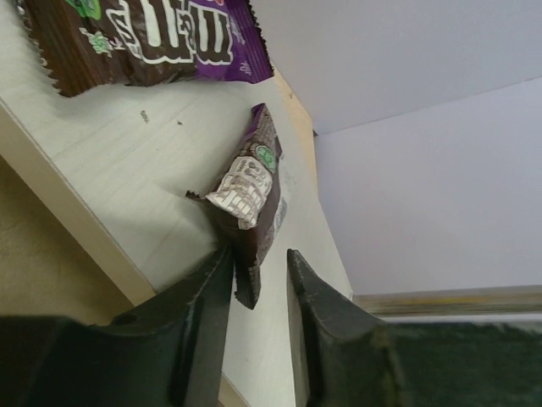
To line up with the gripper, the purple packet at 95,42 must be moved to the right in this image.
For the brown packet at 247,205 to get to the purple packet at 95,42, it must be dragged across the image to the left.
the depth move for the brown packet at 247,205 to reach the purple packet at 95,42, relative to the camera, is closer
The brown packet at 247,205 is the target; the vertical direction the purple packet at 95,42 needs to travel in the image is down.
